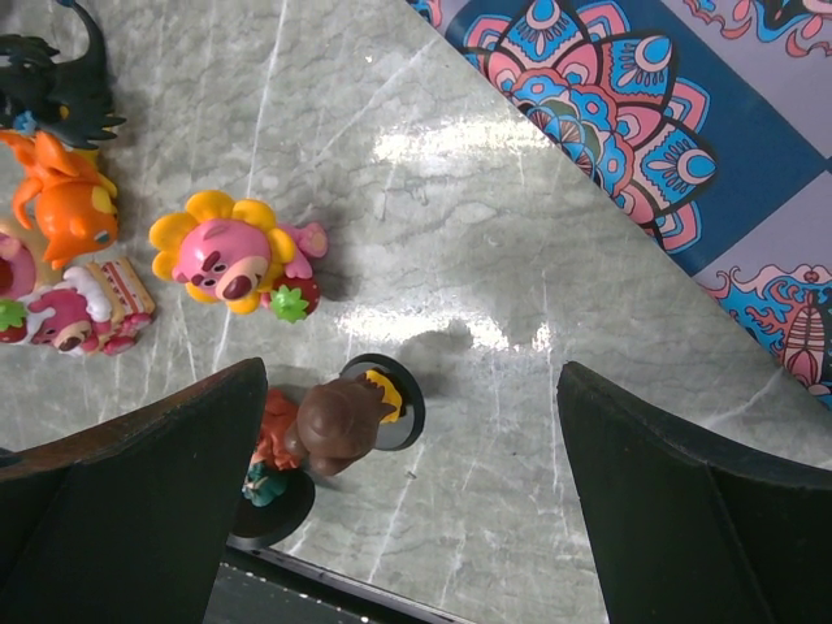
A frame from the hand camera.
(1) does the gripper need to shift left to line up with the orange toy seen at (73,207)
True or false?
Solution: true
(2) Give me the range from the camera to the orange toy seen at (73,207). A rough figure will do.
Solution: about 0.26 metres
